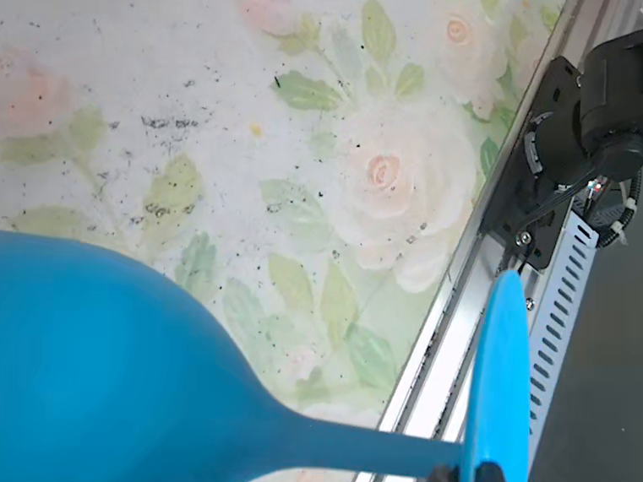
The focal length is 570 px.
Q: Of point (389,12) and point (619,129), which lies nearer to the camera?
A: Point (619,129).
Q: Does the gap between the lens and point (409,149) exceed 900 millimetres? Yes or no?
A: No.
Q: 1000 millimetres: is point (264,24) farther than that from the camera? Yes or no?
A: No.
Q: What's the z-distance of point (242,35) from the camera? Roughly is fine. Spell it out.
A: Four hundred sixteen millimetres.
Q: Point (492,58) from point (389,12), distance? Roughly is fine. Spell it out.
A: One hundred four millimetres.
